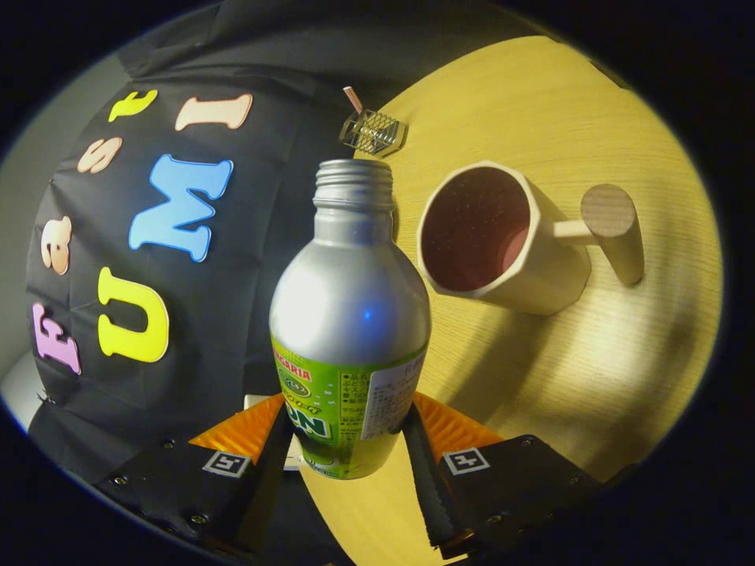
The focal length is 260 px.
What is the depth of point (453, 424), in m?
0.099
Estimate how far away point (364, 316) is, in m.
0.077
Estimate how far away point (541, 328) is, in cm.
17.7
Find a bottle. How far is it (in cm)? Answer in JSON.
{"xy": [348, 314], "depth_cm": 7.6}
